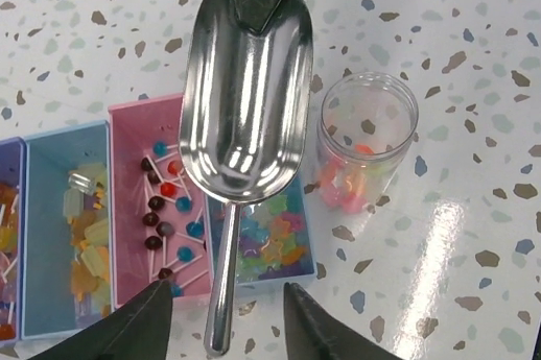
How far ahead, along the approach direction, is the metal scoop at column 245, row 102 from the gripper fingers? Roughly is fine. Approx. 9 centimetres.
